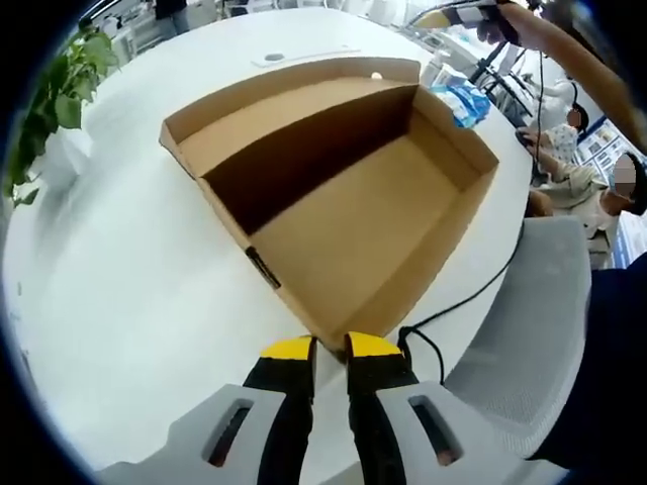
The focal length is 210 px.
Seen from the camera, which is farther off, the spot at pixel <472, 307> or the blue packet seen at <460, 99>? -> the blue packet seen at <460, 99>
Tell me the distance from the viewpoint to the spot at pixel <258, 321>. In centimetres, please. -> 18.1cm
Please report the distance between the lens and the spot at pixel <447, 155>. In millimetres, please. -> 259mm
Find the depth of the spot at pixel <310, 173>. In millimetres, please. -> 227mm
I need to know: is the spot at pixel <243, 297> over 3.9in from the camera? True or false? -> true
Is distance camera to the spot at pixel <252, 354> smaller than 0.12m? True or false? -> false
